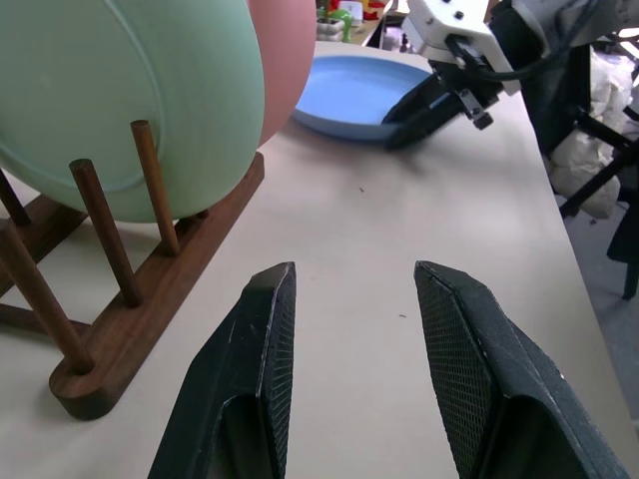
(1) How far would I have to move to get from pixel [432, 196] to the rack seen at [151, 319] in a straight line?
Options: 0.235 meters | 0.360 meters
Solution: 0.235 meters
(2) What's the depth of the rack seen at [151, 319] in this frame?
Options: 0.095 meters | 0.201 meters | 0.424 meters
Solution: 0.201 meters
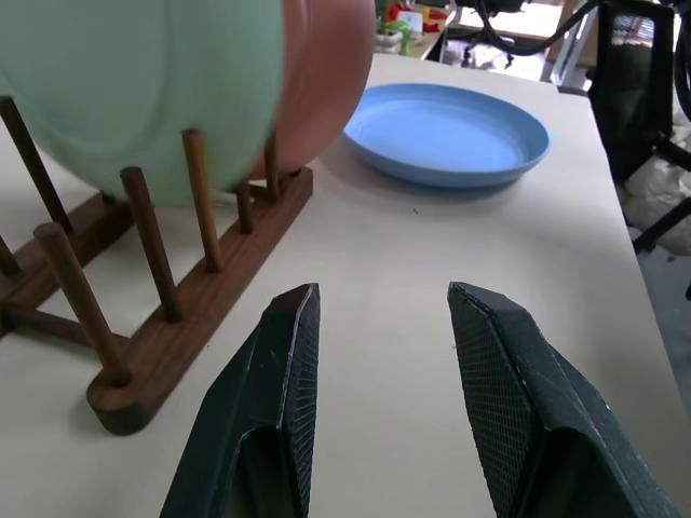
(3) How far would I have to move to get from the light blue plate seen at [449, 134] to pixel [517, 204] in a straight line?
Options: 0.089 meters | 0.127 meters
Solution: 0.127 meters
(4) What's the depth of pixel [398, 201] in this frame?
Options: 0.343 meters | 0.082 meters | 0.167 meters
Solution: 0.343 meters
